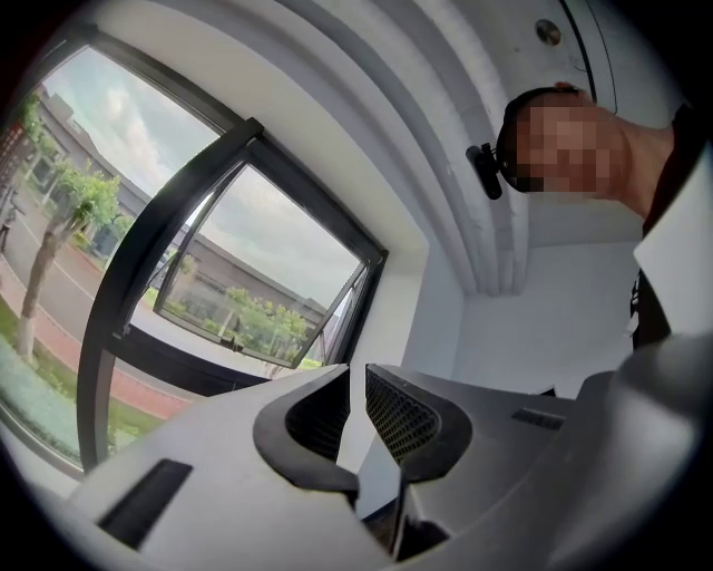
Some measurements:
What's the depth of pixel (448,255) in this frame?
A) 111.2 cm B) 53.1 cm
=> A)
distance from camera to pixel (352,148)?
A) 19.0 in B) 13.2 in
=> A)
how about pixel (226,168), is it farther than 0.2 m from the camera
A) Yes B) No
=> A)
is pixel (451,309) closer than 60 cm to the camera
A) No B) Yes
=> A)
